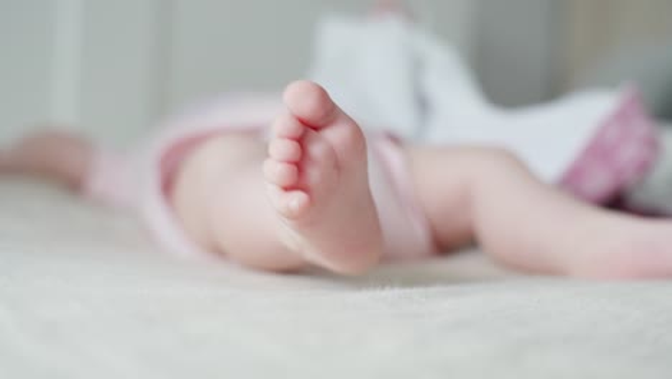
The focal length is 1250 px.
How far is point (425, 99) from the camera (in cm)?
113.9
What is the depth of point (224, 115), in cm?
90.5
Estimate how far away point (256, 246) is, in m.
0.66
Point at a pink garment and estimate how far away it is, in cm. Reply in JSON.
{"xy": [256, 118], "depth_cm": 90.3}
